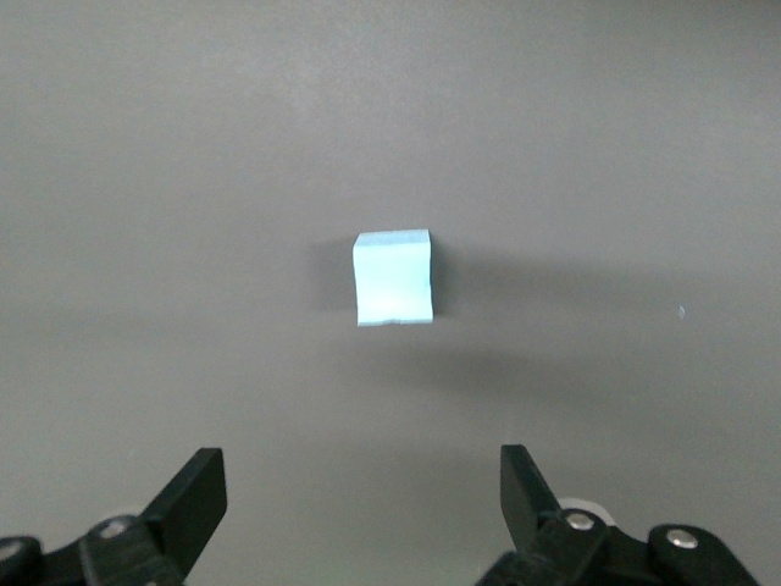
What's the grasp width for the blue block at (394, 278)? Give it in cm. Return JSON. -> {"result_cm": 6.2}
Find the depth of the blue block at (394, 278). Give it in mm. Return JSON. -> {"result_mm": 379}
